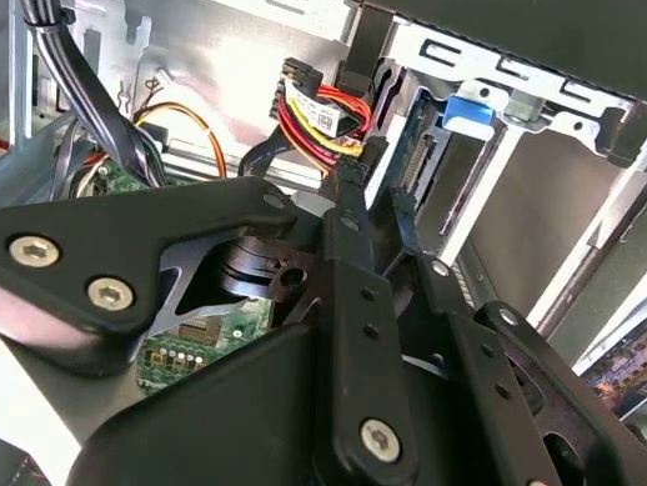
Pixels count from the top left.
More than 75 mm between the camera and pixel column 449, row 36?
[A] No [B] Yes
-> B
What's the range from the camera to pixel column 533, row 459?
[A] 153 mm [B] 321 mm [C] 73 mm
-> C
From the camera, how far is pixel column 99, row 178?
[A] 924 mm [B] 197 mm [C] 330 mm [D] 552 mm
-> C
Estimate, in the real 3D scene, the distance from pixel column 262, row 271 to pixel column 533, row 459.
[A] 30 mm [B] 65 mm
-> B
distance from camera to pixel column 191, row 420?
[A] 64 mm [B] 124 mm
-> A
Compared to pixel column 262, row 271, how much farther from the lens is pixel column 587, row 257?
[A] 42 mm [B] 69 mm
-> B
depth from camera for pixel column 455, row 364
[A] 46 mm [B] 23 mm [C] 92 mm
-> C
